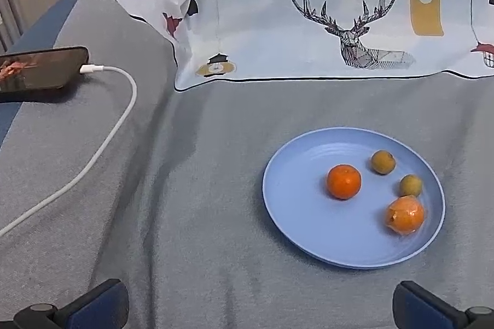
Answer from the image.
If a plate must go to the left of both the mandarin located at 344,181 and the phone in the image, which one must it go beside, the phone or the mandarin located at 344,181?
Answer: the phone
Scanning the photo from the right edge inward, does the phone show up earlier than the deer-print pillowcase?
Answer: no
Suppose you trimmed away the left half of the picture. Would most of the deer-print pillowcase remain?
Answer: yes
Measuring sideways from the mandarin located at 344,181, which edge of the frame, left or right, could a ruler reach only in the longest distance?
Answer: left
